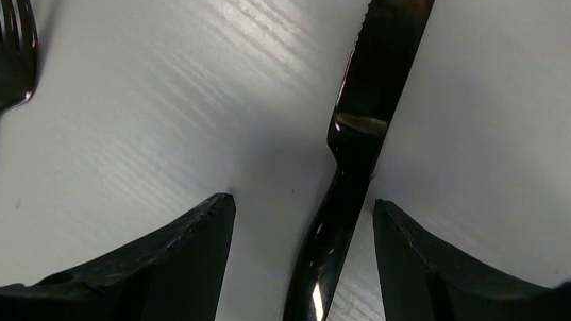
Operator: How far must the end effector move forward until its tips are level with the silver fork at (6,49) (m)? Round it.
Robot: 0.04
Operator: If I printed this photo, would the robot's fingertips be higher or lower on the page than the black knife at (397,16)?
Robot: lower
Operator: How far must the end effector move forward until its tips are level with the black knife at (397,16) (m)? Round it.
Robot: 0.04
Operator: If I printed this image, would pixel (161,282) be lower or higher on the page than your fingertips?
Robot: lower
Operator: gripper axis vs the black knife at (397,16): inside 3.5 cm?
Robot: no
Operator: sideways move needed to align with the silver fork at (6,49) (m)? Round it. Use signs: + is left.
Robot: 0.10
